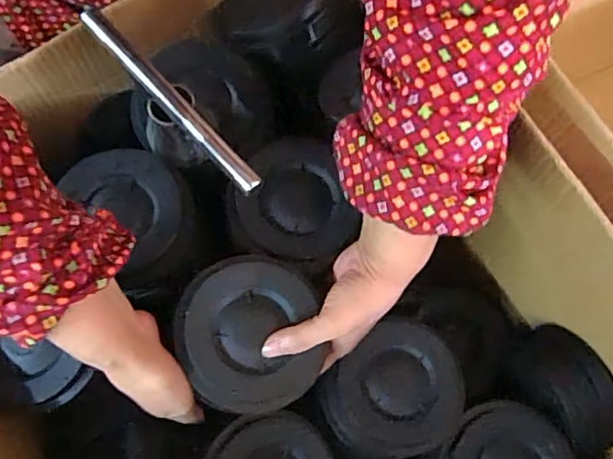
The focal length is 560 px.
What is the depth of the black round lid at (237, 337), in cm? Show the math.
Opposite edges: (249, 256), (249, 417)
Real span: about 12.7 cm
Span in pixels = 417 - 256 = 161 px
Depth = focal length * real span / span in pixels = 560 * 12.7 / 161 = 44.2 cm
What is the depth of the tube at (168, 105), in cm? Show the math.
Opposite edges: (81, 10), (257, 191)
Real span: about 19.4 cm
Span in pixels = sqrt((257 - 81)^2 + (191 - 10)^2) = 252 px
Depth = focal length * real span / span in pixels = 560 * 19.4 / 252 = 43.1 cm
